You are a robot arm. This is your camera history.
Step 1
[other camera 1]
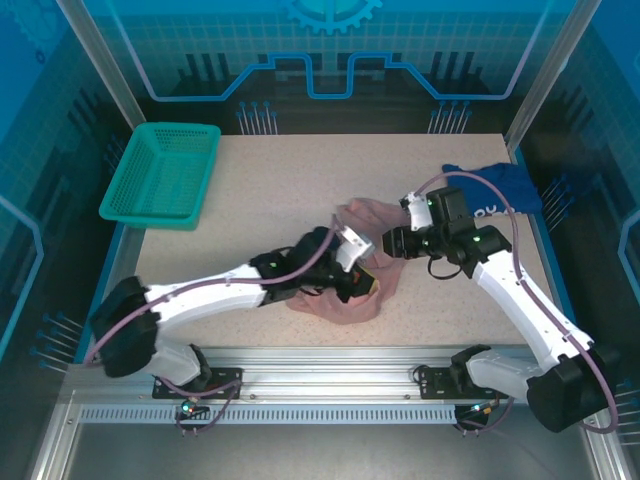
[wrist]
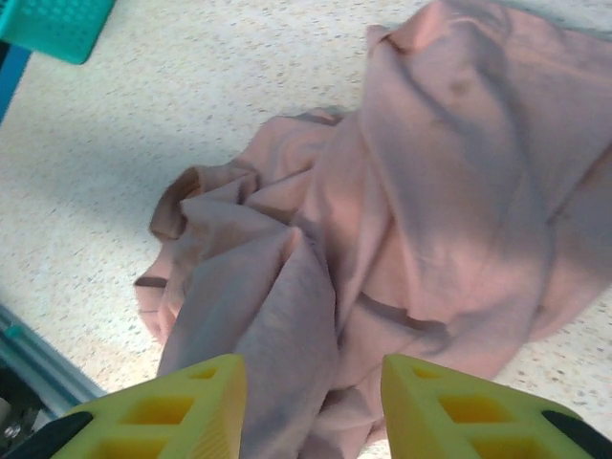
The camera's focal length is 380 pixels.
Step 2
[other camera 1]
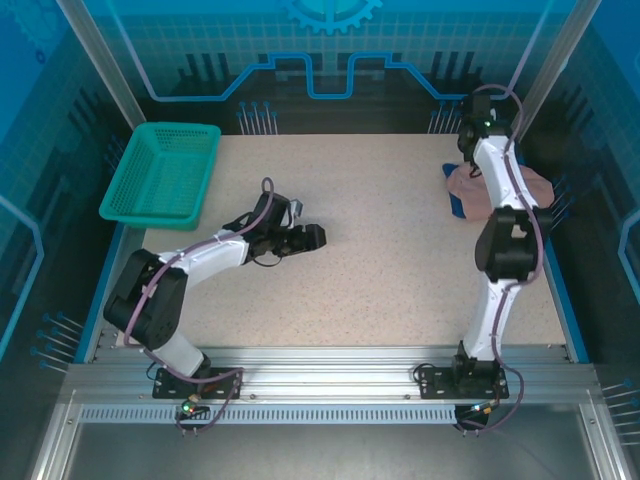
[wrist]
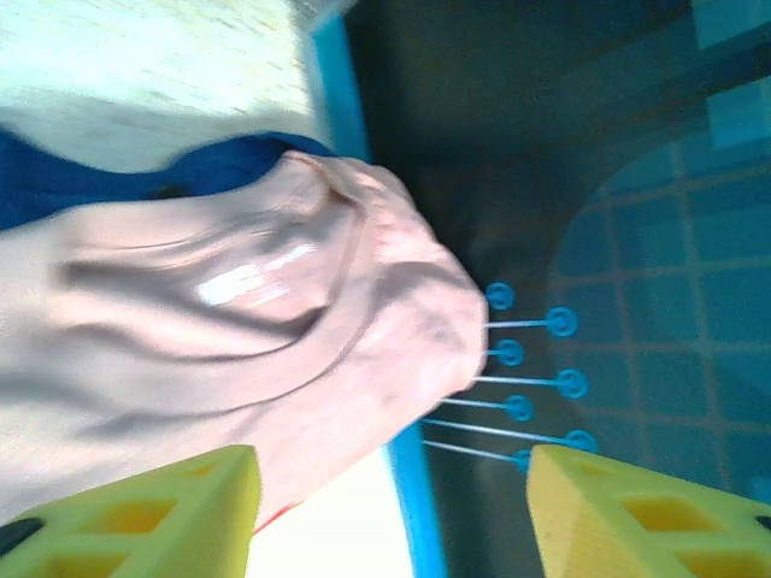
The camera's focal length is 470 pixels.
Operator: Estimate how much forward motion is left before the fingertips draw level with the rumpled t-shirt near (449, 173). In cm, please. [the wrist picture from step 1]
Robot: 15.4
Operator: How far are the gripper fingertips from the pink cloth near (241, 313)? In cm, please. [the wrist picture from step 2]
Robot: 13.1
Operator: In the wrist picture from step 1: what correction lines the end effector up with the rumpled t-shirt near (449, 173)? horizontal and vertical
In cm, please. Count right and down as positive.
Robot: [8.5, -0.4]
